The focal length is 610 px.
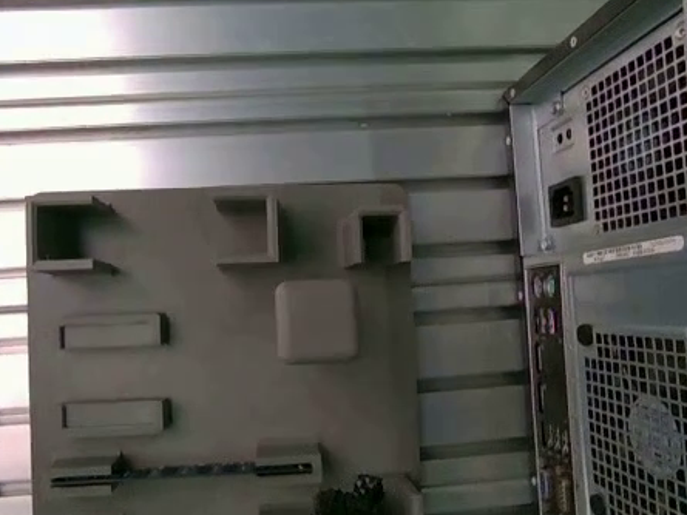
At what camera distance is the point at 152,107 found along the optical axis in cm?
35.2

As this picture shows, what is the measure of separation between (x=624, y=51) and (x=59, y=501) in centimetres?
36.3

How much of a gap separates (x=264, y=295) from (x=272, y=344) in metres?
0.028

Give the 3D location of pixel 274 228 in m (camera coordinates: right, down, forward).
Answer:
(-0.036, -0.014, 0.311)

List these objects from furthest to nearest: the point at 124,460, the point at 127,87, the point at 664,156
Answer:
the point at 127,87 → the point at 124,460 → the point at 664,156

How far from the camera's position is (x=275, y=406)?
13.45 inches

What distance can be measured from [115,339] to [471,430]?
21.1 centimetres

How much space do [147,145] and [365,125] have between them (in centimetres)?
12.8

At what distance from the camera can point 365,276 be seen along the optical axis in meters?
0.356

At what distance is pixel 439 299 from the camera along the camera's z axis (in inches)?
14.46

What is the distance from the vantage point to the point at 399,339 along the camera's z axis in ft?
1.167

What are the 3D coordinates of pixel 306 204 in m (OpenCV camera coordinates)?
(-0.022, -0.031, 0.354)

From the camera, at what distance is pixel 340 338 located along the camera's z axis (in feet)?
0.692

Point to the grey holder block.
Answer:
(224,252)

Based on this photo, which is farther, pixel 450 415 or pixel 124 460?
pixel 450 415

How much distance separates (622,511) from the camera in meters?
0.274

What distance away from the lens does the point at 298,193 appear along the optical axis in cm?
35.5

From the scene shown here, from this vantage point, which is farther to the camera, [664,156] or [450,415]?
[450,415]
